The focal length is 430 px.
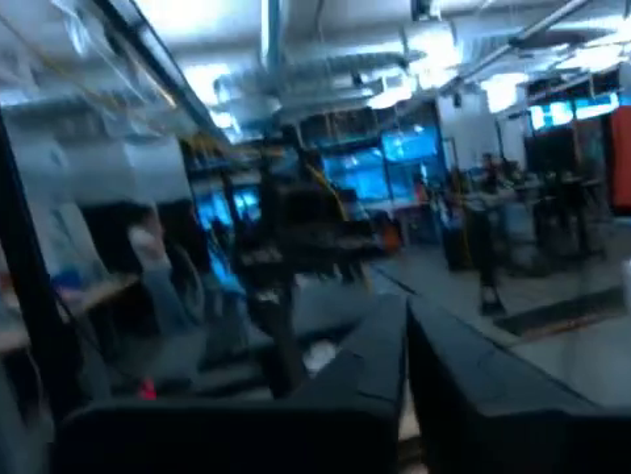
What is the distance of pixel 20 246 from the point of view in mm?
675

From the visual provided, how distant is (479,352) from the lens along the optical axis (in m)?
0.07

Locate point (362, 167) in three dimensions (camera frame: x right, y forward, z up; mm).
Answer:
(561, 5014, 812)

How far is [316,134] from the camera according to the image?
16.552 ft

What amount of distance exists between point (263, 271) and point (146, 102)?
486.6cm

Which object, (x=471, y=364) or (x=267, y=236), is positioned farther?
(x=267, y=236)

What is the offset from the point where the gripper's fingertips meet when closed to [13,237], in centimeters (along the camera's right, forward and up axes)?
(-46.6, 56.7, 1.8)

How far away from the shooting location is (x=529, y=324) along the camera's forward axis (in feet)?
10.03

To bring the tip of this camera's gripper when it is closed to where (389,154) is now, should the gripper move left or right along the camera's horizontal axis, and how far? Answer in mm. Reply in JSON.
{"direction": "right", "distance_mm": 861}

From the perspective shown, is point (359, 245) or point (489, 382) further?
point (359, 245)

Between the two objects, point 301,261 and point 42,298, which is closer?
point 301,261

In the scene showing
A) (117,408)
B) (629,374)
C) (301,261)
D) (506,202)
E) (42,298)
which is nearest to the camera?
(117,408)

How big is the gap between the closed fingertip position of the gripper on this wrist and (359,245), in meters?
0.47

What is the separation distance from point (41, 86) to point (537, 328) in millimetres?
5239

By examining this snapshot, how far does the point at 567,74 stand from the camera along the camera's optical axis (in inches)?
175.61

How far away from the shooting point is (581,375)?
7.508ft

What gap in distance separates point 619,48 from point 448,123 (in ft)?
6.41

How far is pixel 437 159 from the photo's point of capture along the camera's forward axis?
4898 mm

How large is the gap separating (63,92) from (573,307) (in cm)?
531.3

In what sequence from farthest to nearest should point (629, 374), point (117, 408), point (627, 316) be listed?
1. point (627, 316)
2. point (629, 374)
3. point (117, 408)

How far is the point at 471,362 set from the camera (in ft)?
0.22

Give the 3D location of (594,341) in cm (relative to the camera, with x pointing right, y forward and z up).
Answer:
(182.7, 260.7, -68.5)

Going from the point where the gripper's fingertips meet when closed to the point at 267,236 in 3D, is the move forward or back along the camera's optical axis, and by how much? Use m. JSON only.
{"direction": "forward", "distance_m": 0.426}

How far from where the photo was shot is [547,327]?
293.8cm

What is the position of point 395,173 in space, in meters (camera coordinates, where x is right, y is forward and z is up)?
(0.947, 4.982, 0.752)

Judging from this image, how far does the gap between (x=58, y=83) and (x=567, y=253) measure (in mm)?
5593

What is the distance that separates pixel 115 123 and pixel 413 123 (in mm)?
3306
